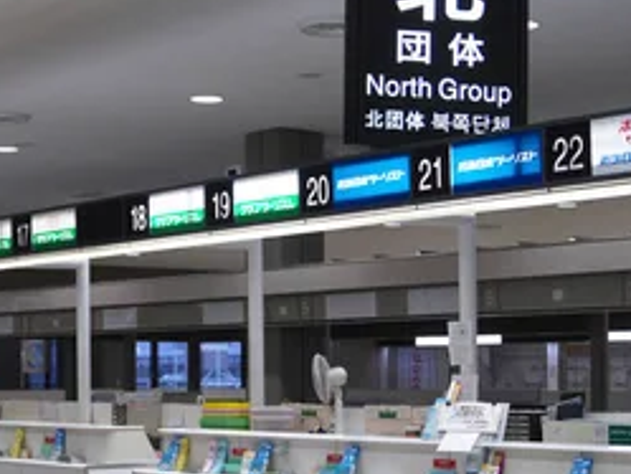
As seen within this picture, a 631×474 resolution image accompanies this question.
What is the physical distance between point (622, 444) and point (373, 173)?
7.15 feet

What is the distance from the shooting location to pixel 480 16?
272 inches

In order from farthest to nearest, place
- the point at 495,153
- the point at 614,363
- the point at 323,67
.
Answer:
the point at 614,363, the point at 323,67, the point at 495,153

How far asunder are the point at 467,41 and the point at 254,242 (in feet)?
14.7

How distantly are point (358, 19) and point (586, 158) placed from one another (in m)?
1.40

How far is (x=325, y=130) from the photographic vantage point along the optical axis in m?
13.0

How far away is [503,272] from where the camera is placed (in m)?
13.2

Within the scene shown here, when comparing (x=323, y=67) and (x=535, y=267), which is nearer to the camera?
(x=323, y=67)

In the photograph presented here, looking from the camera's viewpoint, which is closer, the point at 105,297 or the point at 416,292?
the point at 416,292

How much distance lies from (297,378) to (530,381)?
311 cm

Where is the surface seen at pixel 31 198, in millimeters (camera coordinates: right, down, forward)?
(-3364, -437, 18098)

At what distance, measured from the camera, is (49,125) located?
506 inches

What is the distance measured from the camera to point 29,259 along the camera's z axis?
1235 centimetres

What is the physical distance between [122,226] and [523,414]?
3.45 metres

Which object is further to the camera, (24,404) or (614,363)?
(24,404)

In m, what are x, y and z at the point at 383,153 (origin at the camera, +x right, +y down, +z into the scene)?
(0.39, -0.48, 8.57)

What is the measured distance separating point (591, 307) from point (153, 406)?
4685 mm

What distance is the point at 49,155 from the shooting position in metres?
14.5

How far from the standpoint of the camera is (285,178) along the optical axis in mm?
9292

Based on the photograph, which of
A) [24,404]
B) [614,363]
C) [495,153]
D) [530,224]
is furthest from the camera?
[530,224]

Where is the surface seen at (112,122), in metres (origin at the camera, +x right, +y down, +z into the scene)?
(-1.68, -0.94, 12.70)

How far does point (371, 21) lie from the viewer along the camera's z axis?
6.72 meters

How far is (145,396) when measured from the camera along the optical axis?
678 inches
